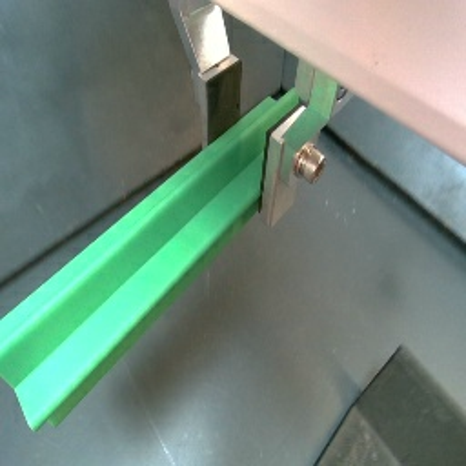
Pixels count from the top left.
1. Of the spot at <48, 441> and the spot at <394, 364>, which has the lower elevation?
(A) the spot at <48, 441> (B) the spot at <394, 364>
(A)
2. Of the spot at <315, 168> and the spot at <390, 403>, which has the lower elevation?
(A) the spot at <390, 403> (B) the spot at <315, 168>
(A)
